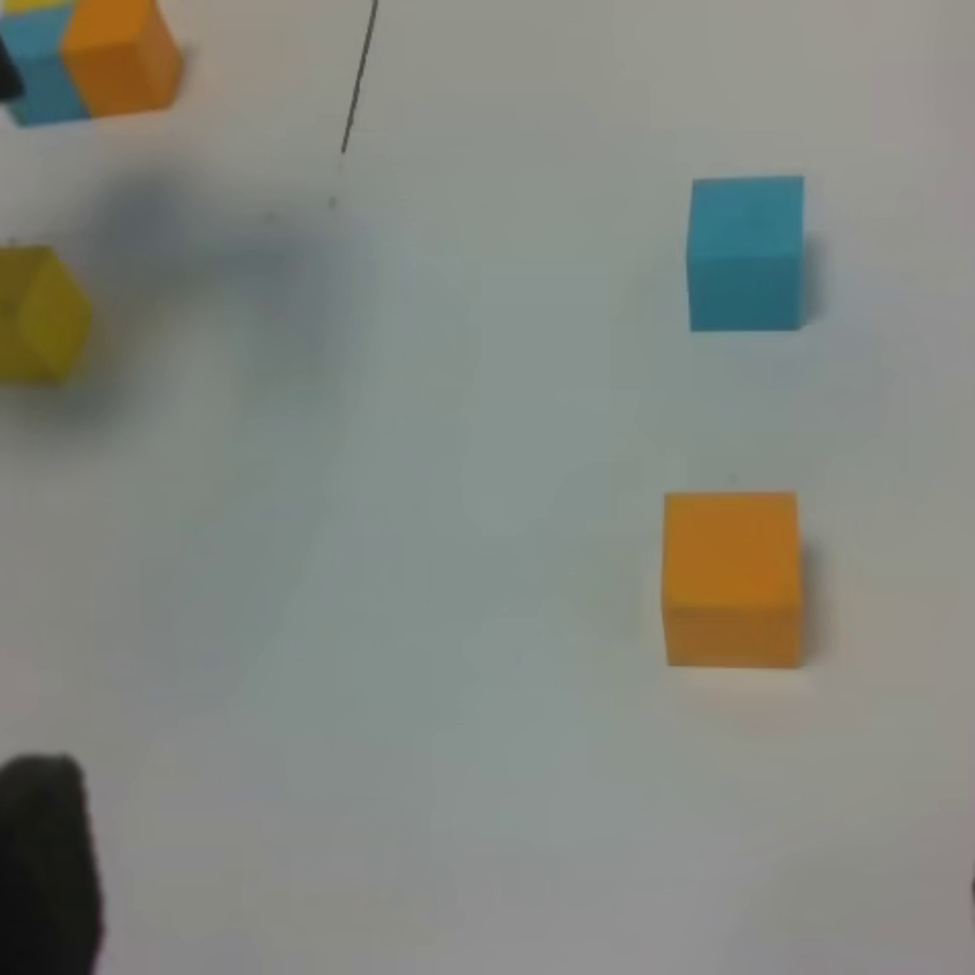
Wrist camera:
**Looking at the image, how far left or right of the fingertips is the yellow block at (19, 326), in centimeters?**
Left: 18.4 cm.

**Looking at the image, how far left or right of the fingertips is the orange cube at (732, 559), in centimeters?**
Right: 7.2 cm.

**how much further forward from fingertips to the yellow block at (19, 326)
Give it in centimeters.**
About 37.7 cm.

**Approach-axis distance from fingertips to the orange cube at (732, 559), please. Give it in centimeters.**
About 22.9 cm.

